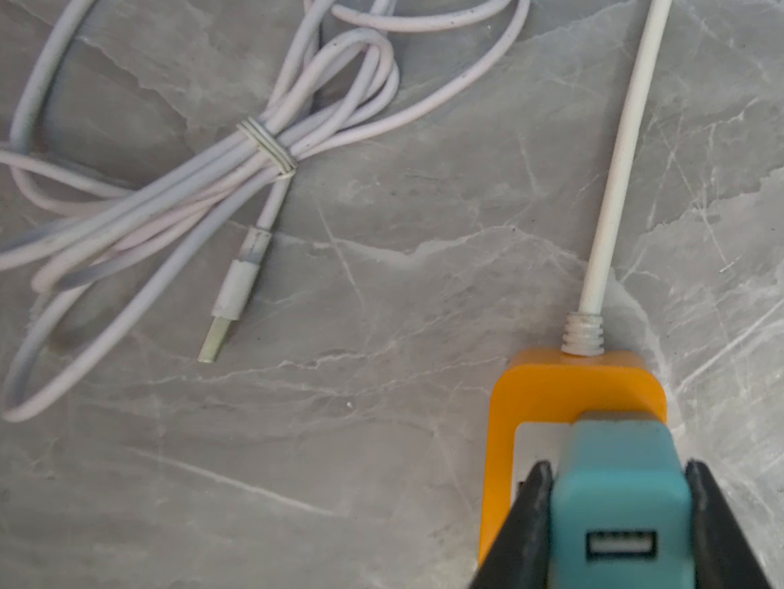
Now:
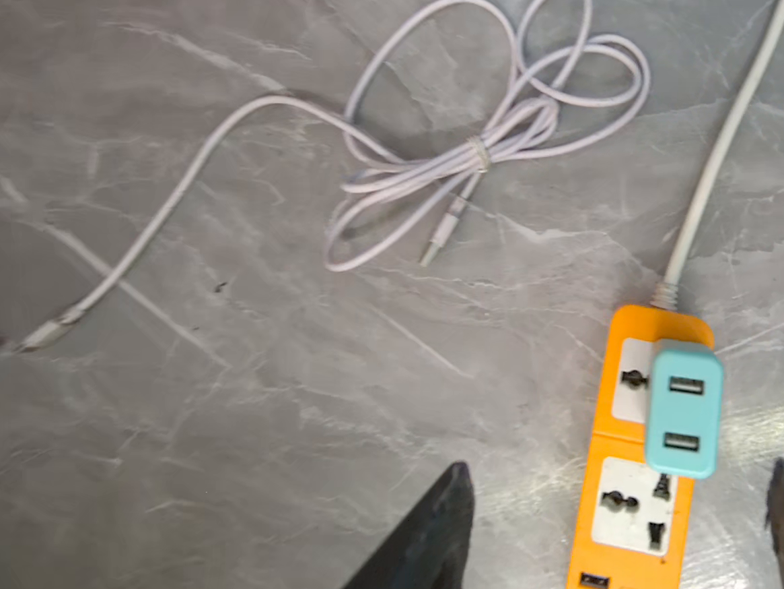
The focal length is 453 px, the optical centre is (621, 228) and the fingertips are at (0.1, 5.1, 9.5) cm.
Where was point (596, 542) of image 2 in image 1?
out of view
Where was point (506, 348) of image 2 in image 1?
[393, 449]
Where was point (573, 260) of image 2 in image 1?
[472, 280]
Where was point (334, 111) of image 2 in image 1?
out of view
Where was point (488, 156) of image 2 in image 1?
[284, 149]
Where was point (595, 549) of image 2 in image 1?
out of view
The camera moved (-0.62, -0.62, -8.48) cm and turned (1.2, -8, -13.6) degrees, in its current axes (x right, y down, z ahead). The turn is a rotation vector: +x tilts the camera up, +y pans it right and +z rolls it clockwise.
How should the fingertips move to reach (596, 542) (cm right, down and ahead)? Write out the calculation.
Same point in image 1: out of view, so can't triangulate
Depth by eye: about 19.9 cm
Right of the camera: about -1.1 cm
Down from the camera: about 12.9 cm
From the fingertips = (right, down, depth) - fingertips = (-1.1, 12.9, 19.9) - (0.1, 5.1, 9.5) = (-1.2, 7.8, 10.4) cm
Between the fingers? no
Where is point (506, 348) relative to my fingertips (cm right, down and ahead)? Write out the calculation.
Same point in image 1: (393, 449)
Lens distortion: small
Corrected for the turn = (393, 449) rotated by (-1.2, 8, 13.6) degrees = (422, 397)
Disparity in x = 422 - 506 = -84 px
Pixels from centre = 422 - 621 = -199 px
Depth = (focal length * move right - pixels from centre * move ahead) / disparity = (453 * (-0.62) - (-199) * (-8.48)) / (-84) = (-280.86 - 1687.52) / (-84) = -1968.38 / (-84) = 23.4 cm
Right of the camera: about -6.0 cm
Down from the camera: about 5.8 cm
From the fingertips = (right, down, depth) - fingertips = (-6.0, 5.8, 23.4) - (0.1, 5.1, 9.5) = (-6.1, 0.7, 13.9) cm
Between the fingers? no
